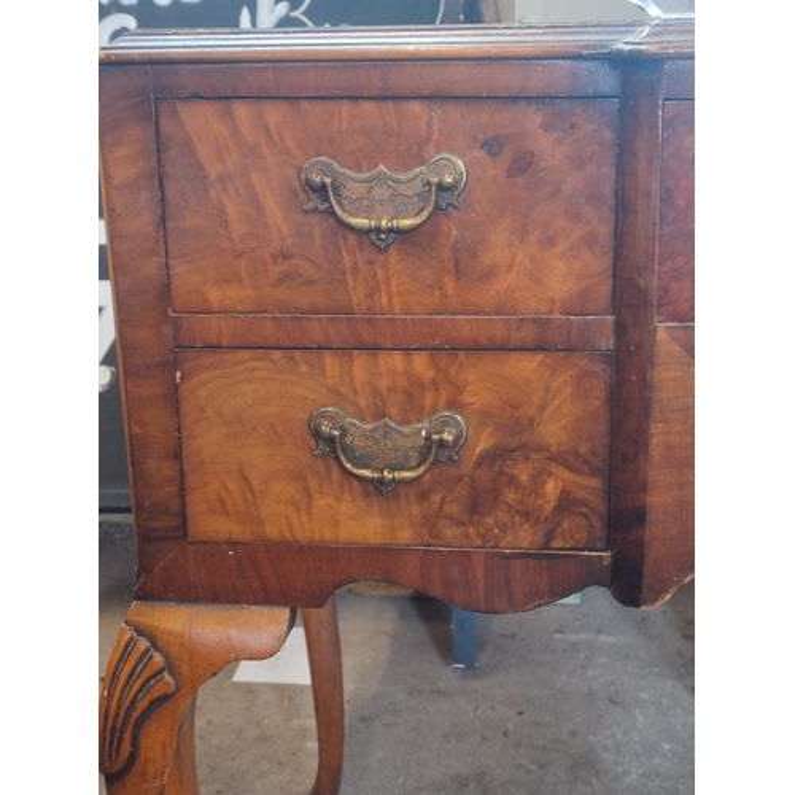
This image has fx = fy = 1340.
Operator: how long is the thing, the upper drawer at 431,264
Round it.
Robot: Around 27 cm
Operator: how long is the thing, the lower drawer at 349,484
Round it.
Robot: Around 26 cm
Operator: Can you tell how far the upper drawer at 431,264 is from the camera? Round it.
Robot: Around 80 cm
